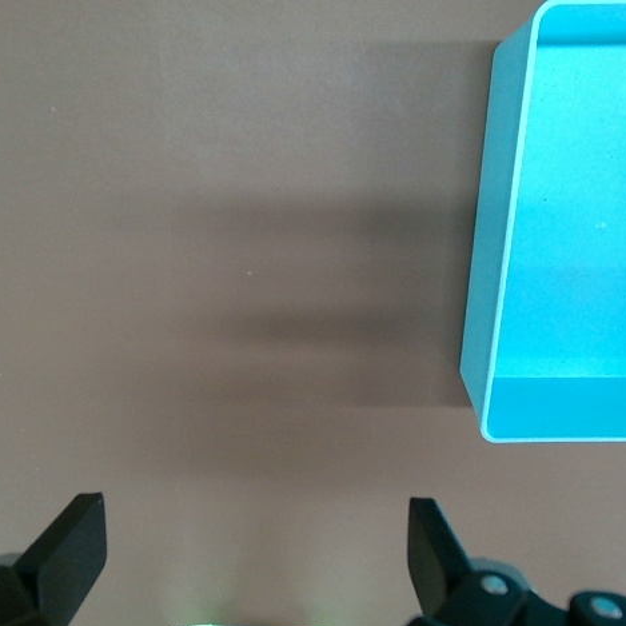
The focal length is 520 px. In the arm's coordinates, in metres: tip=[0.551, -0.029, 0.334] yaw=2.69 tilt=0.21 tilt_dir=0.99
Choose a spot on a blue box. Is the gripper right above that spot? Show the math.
Blue box: at (593, 321)
Going straight down, the gripper lands at: (289, 271)
Error right in the picture ≈ 0.291 m
Error up in the picture ≈ -0.049 m
Picture right, in the arm's axes = (cos(yaw), sin(yaw)) = (cos(2.69), sin(2.69)) = (-0.900, 0.436)
Picture up, in the arm's axes = (-sin(yaw), cos(yaw)) = (-0.436, -0.900)
Move = error right × picture right + error up × picture up = 0.291 × (-0.900, 0.436) + (-0.049) × (-0.436, -0.900) = (-0.241, 0.171) m
New position = tip + move = (0.551, -0.029) + (-0.241, 0.171) = (0.310, 0.142) m
Distance to move = √((-0.241)² + 0.171²) = 0.296 m
Lined up (within 0.02 m)? 0.296 ≥ 0.02, so no
